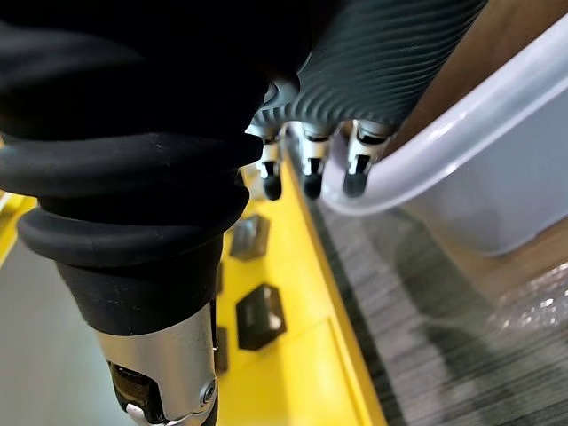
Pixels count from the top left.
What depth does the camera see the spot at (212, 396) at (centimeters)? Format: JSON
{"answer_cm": 10.5}
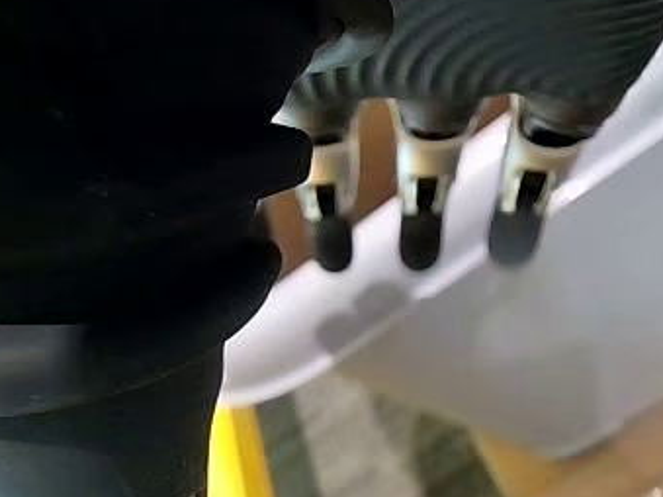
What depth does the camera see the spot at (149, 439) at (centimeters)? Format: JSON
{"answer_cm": 7.1}
